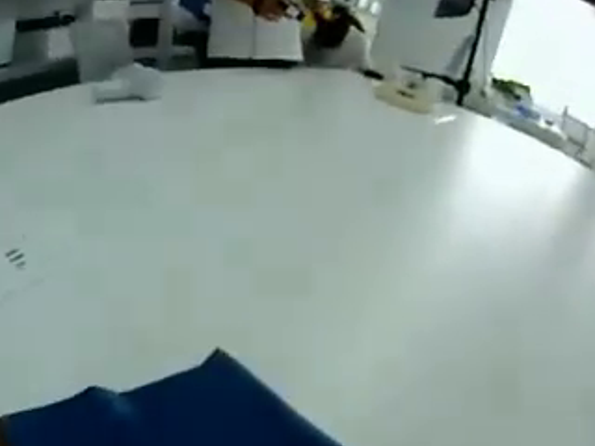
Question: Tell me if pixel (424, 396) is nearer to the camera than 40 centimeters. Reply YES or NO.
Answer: YES

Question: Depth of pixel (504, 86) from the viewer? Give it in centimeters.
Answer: About 322.8 centimeters.

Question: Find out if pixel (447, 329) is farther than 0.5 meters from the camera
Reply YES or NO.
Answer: NO

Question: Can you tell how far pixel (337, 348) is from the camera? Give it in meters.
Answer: Roughly 0.209 meters.

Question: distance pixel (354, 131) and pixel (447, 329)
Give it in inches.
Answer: 18.9 inches or so.

